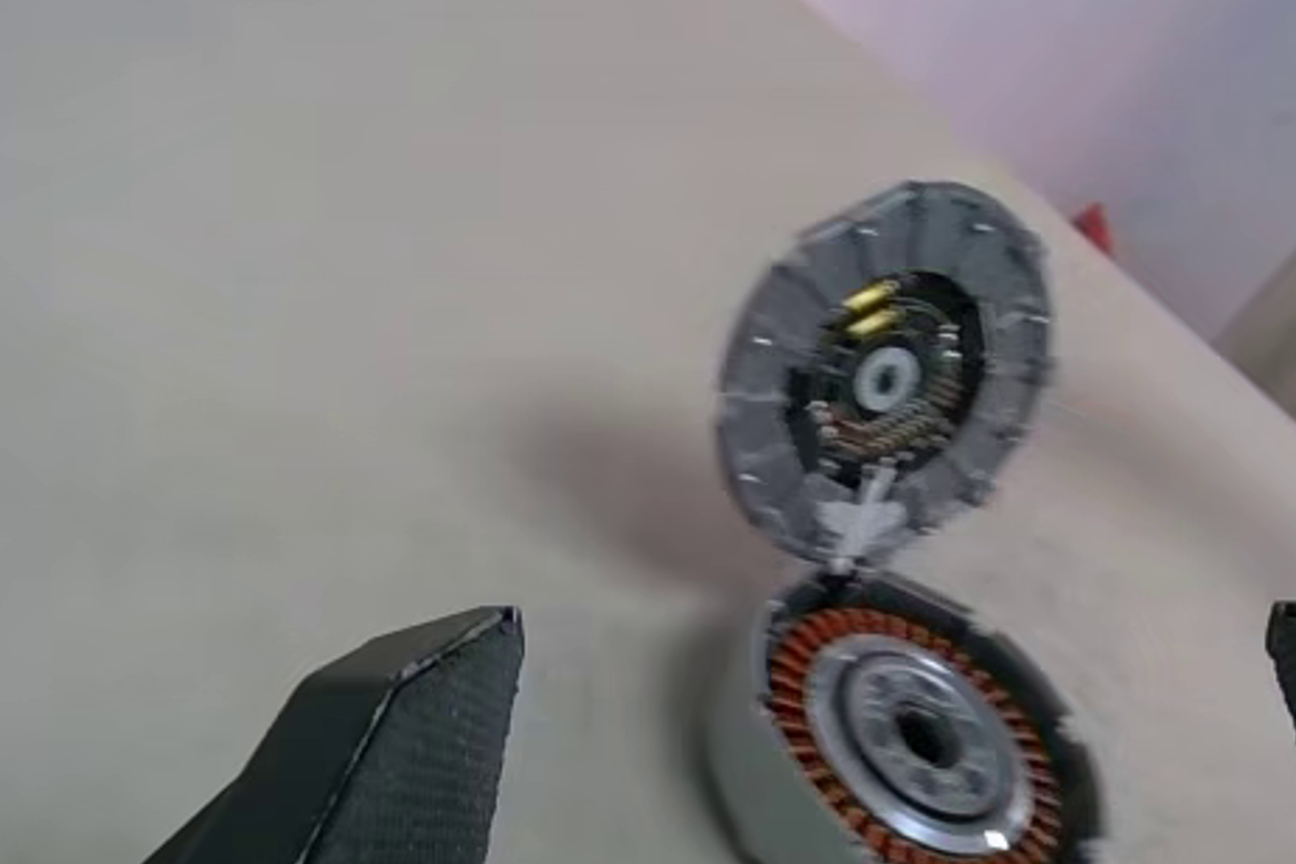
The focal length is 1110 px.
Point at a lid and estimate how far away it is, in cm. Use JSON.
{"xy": [887, 366], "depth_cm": 25.0}
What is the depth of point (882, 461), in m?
0.262
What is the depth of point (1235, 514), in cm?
49.6
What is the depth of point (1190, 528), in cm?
46.2
